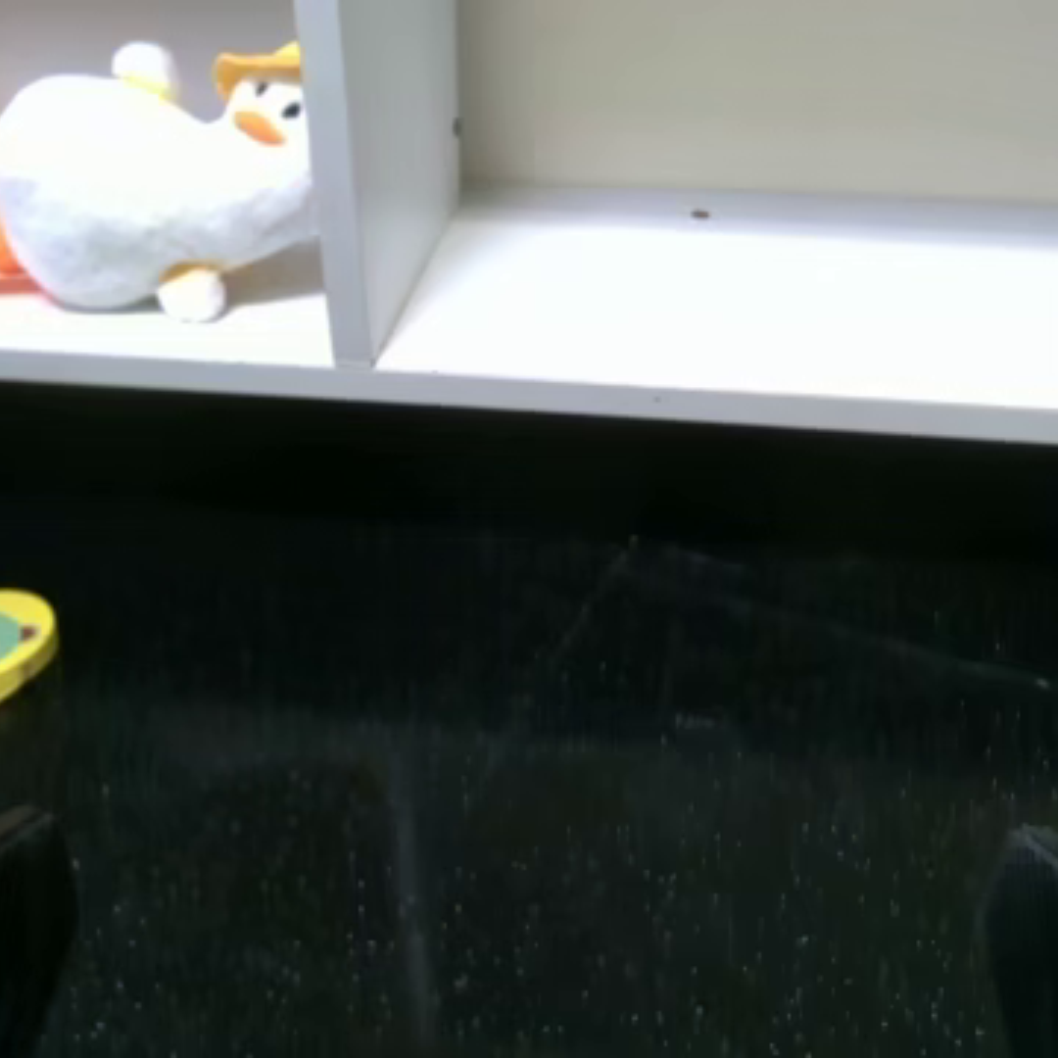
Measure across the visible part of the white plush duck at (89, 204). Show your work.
True size ≈ 7.5 cm
Opposite edges: (89, 77), (89, 307)
Size in the image = 307 − 77 = 230 px
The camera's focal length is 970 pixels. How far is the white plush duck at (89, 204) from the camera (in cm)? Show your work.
Depth = focal length × true size ÷ size in the image = 970 × 7.5 ÷ 230 = 31.6 cm
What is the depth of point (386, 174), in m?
0.32
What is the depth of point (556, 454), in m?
0.43
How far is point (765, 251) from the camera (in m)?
0.39
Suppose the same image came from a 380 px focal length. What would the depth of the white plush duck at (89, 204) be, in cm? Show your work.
Depth = focal length × true size ÷ size in the image = 380 × 7.5 ÷ 230 = 12.4 cm
